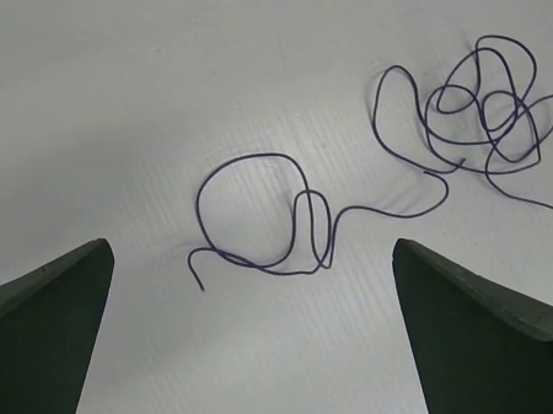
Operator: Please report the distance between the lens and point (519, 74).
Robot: In camera coordinates, point (519, 74) has a depth of 34.4cm.
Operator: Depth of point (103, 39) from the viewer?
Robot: Measured from the camera, point (103, 39) is 28.2cm away.
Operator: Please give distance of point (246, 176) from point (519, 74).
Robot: The straight-line distance between point (246, 176) and point (519, 74) is 20.8cm.
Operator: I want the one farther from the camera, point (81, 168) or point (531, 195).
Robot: Out of point (81, 168) and point (531, 195), the one further from the camera is point (531, 195).
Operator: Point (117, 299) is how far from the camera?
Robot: From the lens, point (117, 299) is about 28.9cm away.
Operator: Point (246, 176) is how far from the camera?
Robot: Measured from the camera, point (246, 176) is 30.4cm away.
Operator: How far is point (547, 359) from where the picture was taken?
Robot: In camera coordinates, point (547, 359) has a depth of 7.4cm.
